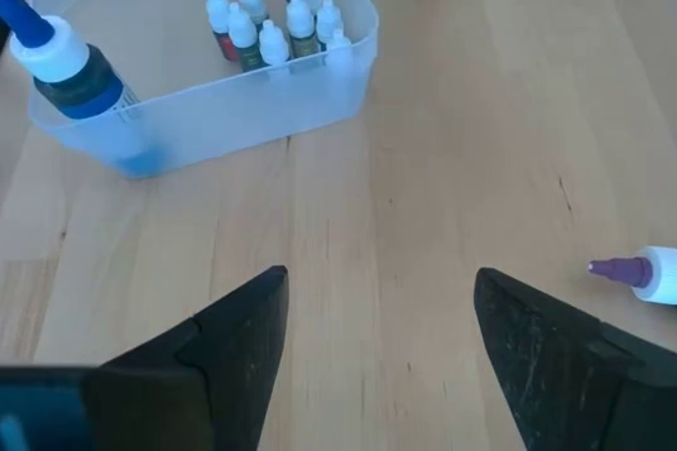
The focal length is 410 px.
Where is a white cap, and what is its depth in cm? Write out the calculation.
Position in the image: (667, 291)
Endpoints: (661, 303), (670, 247)
Span in pixels = √((670 - 661)² + (303 - 247)²) = 57 px
Physical span ≈ 2.7 cm
Distance = focal length · physical span / span in pixels = 410 · 2.7 / 57 = 19.4 cm
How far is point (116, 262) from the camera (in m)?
0.240
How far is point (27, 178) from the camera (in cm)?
26.8
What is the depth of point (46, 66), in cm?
18.3
